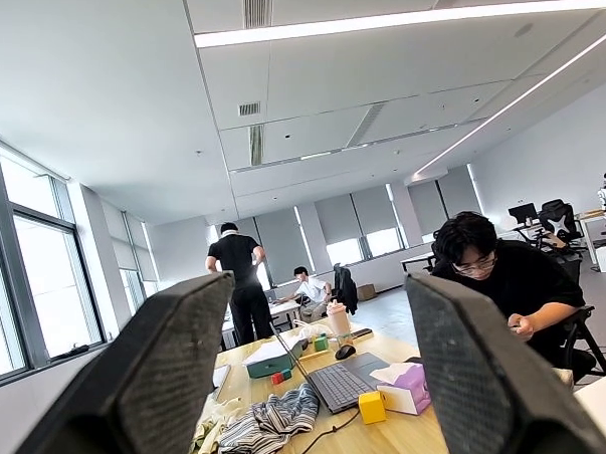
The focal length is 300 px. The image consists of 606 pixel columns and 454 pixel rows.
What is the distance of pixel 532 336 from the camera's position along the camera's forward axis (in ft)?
3.151

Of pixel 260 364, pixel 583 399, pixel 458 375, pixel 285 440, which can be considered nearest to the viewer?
pixel 458 375

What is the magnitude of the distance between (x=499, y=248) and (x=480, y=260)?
17.8 cm

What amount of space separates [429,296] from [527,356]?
2.6 centimetres

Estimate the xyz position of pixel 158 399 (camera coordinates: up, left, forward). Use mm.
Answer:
(-34, 29, 59)

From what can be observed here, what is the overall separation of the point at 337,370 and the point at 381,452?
1.569ft

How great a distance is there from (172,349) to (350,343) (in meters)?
1.340

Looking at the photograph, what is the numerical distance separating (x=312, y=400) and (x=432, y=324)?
86.0 cm

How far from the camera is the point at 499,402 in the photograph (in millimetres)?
50

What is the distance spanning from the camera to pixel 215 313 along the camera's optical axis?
83 millimetres

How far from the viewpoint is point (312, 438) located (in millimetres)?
650

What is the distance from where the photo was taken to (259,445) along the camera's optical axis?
666mm

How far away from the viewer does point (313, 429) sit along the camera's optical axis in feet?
2.243

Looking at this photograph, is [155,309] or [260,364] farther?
[260,364]

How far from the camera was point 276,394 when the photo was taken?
0.947m

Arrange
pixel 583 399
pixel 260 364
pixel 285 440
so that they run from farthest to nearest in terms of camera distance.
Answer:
pixel 260 364
pixel 285 440
pixel 583 399

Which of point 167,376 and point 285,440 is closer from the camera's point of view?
point 167,376

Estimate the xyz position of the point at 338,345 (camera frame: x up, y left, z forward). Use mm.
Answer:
(-535, -160, 1333)

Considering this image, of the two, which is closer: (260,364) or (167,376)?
(167,376)

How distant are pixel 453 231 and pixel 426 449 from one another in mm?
713

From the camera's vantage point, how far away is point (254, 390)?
1035 millimetres

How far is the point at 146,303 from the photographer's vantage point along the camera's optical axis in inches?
2.65

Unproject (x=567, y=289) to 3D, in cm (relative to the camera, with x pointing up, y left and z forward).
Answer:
(-21.8, -91.9, 101.8)
